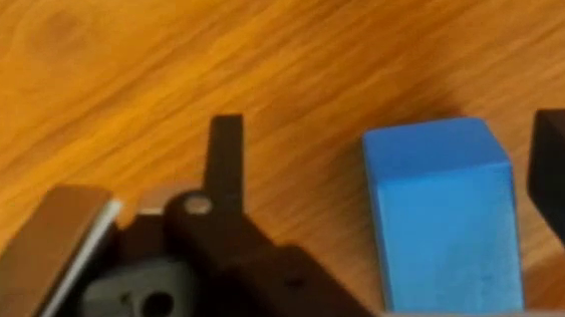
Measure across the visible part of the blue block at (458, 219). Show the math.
Physical size ≈ 3.0 cm
Edge pixels: (376, 231), (516, 211)
Apparent size = √((516 - 376)² + (231 - 211)²) = 141 px
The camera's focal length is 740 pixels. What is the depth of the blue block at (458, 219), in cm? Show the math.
Distance from the camera = focal length × physical size / apparent size = 740 × 3.0 / 141 = 15.7 cm
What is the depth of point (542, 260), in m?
0.208
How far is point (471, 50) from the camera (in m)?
0.193
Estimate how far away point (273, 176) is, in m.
0.206
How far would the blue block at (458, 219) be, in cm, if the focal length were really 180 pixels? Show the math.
Distance from the camera = focal length × physical size / apparent size = 180 × 3.0 / 141 = 3.8 cm
